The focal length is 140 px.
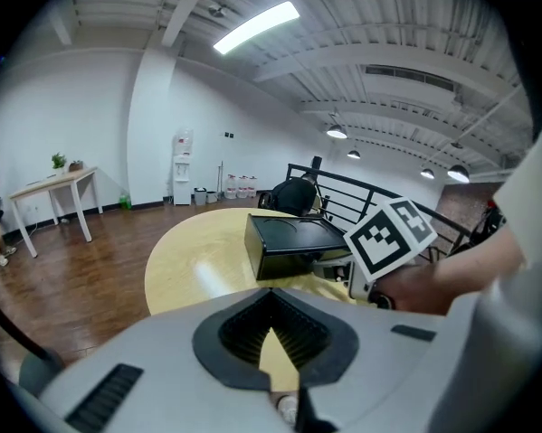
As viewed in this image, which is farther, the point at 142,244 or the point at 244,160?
the point at 244,160

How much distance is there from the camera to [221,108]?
2191mm

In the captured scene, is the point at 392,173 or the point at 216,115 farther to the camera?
the point at 392,173

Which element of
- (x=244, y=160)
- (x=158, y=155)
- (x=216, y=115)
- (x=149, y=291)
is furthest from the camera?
(x=244, y=160)

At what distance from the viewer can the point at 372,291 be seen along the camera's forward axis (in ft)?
0.423

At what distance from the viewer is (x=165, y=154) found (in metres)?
1.854

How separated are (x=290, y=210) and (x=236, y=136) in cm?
234.1

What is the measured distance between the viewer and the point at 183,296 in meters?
0.187

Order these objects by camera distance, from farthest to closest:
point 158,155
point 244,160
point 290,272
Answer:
point 244,160 > point 158,155 > point 290,272

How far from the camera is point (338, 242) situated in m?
0.309

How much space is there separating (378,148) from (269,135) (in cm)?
436.6

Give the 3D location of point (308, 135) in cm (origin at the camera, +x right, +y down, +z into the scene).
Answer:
(125.5, -276.1, 417.8)

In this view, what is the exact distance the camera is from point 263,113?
285.5 cm

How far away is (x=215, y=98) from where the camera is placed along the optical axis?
2.013m

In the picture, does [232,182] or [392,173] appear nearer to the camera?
[232,182]

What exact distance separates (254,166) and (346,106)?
2.798m

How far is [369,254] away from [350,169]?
20.594 ft

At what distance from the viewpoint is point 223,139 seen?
252.7cm

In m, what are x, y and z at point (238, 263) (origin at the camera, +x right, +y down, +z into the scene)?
(-0.074, 0.107, 0.295)

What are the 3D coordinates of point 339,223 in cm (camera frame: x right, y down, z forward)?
(264.7, 26.9, 494.9)

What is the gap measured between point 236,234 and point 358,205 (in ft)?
17.547

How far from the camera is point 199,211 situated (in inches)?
82.93

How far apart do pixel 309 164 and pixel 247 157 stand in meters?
2.737
